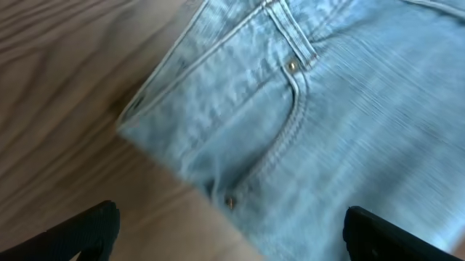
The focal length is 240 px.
How far in front of the end effector tip, along its axis, is the denim @ x=296, y=108? No need to be exact. Write numbers in words. -> ten centimetres
Aligning with the denim @ x=296, y=108. Lateral correction? Vertical correction? No need to be exact. Write numbers in words. -> right: five centimetres; up: one centimetre
Are you pointing at the button @ x=229, y=201 closely enough that the miss is under 3 centimetres? Return a boolean. -> false
if the hand moves 4.3 centimetres straight ahead, does it still fall short of the button @ x=229, y=201
Return a boolean. -> true
